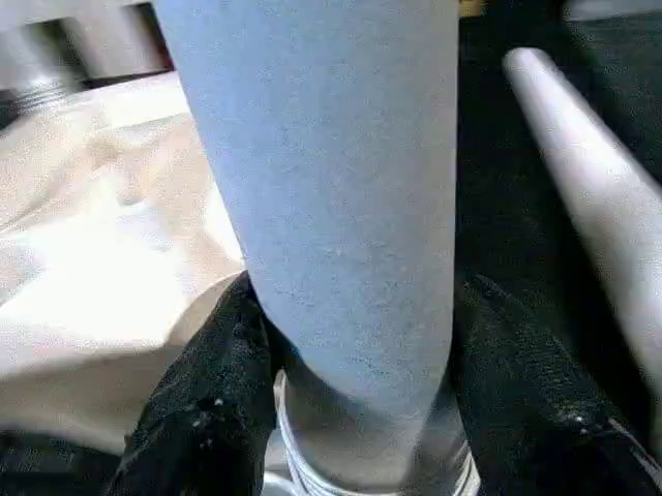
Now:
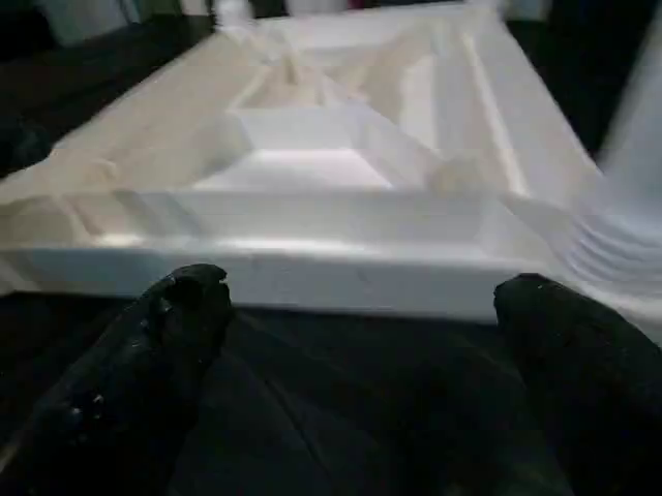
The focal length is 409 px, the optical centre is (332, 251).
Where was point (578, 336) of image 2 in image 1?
on the gripper
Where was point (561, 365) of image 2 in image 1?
on the gripper
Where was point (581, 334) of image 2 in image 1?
on the gripper
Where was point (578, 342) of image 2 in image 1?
on the gripper
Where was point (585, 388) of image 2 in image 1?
on the gripper
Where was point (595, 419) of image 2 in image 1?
on the gripper
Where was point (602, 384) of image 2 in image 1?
on the gripper
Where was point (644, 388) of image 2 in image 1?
on the gripper
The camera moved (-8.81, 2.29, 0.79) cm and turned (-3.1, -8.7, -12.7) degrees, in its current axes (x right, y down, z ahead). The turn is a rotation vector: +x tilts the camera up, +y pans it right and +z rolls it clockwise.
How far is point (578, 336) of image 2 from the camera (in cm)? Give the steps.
Match in image 1: it moves with the camera, so can't triangulate
Depth ≈ 7.1 cm
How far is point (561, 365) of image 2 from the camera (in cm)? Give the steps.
Match in image 1: it moves with the camera, so can't triangulate
Depth ≈ 7.2 cm
